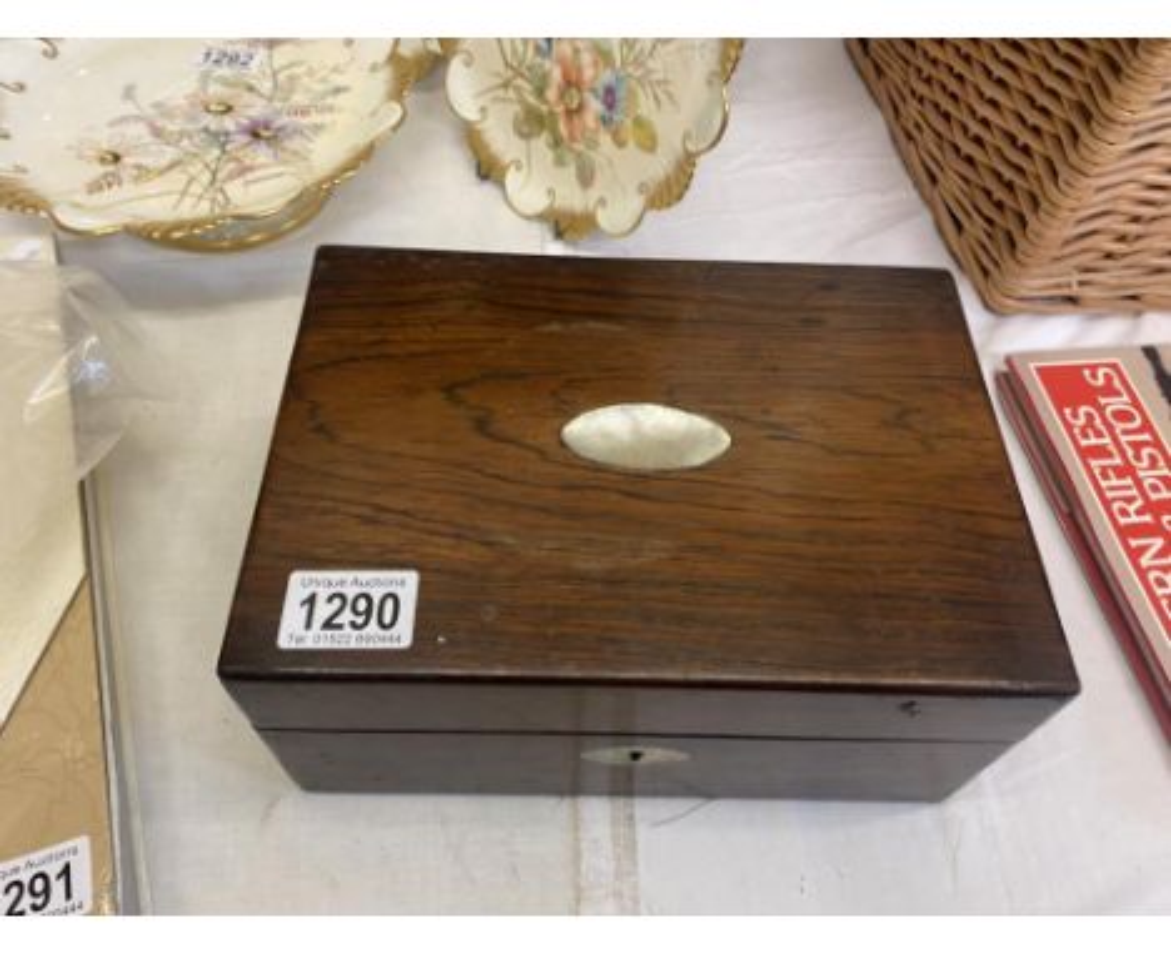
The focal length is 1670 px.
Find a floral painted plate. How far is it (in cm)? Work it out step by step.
Pixel: (591, 121)
Endpoints: (466, 121), (726, 121)
Apparent span = 726 - 466 = 260 px
Physical span ≈ 12.6 cm
Depth = focal length * physical span / apparent span = 1670 * 12.6 / 260 = 80.9 cm
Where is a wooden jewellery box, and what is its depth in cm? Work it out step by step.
Pixel: (619, 564)
Endpoints: (258, 519), (1039, 564)
Apparent span = sqrt((1039 - 258)^2 + (564 - 519)^2) = 782 px
Physical span ≈ 29.5 cm
Depth = focal length * physical span / apparent span = 1670 * 29.5 / 782 = 63.0 cm
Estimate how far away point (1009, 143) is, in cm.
76.5
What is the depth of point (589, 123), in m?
0.810
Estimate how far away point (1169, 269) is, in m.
0.801
